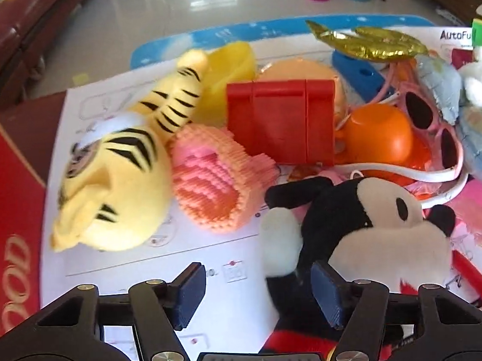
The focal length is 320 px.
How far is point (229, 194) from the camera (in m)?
0.251
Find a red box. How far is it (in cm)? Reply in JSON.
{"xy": [285, 120], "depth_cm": 27.8}
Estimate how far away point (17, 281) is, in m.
0.204
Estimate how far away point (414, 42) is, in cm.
28.7
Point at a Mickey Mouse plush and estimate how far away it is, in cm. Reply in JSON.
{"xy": [407, 249], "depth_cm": 14.8}
